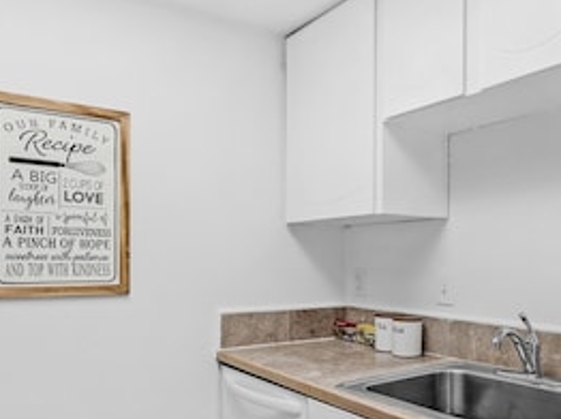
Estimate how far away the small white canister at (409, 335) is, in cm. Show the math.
Edge pixels: (406, 316), (406, 358)
True size ~ 15.6 cm
Size in pixels = 358 - 316 = 42 px
Focal length ~ 560 px
Distance from the camera = focal length * true size / size in pixels = 560 * 15.6 / 42 = 208.0 cm
